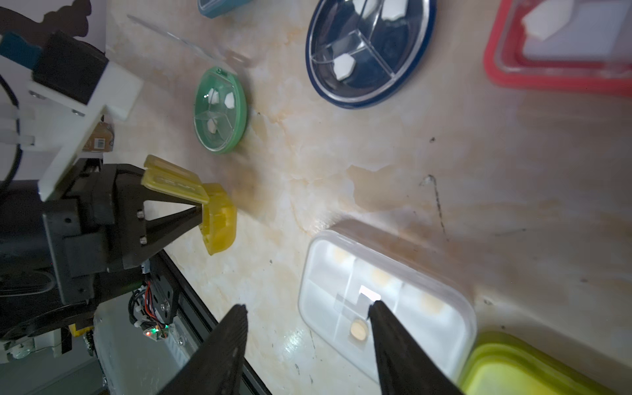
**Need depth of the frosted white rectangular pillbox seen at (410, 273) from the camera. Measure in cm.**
12.4 cm

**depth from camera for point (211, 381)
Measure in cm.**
6.4 cm

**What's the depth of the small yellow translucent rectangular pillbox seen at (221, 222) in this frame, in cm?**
18.9 cm

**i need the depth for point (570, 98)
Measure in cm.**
9.5 cm

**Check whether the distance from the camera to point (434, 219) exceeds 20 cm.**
No

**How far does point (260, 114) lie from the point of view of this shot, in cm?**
19.8 cm

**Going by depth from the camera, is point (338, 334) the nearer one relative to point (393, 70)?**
No

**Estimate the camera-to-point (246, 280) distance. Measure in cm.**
22.7 cm

